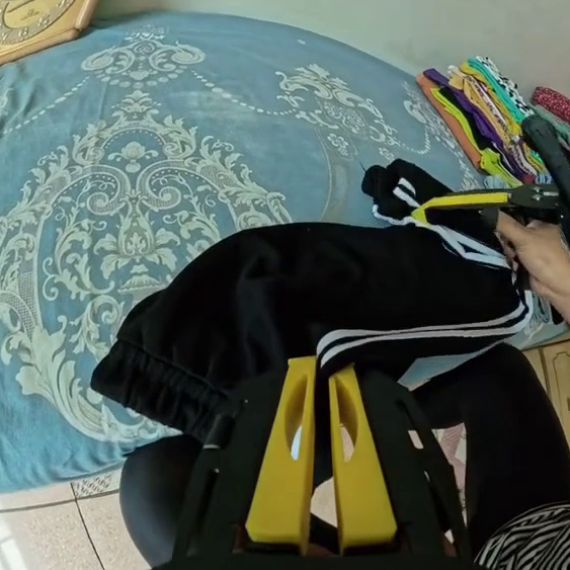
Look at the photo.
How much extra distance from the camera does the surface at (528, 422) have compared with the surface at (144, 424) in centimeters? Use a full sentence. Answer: The additional distance from the camera to the surface at (528, 422), beyond the surface at (144, 424), is 10.4 centimeters.
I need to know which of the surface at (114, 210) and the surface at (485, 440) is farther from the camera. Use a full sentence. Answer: Given the surface at (114, 210) and the surface at (485, 440), the farther one from the lens is the surface at (485, 440).
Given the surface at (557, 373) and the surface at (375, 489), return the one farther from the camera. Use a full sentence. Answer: Of the surface at (557, 373) and the surface at (375, 489), the one farther from the camera is the surface at (557, 373).
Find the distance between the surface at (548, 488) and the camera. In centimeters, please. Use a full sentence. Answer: The image puts the surface at (548, 488) at a depth of 21.6 centimeters.
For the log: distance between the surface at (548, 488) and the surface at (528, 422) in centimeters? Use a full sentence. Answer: The direct distance between the surface at (548, 488) and the surface at (528, 422) works out to 12.0 centimeters.
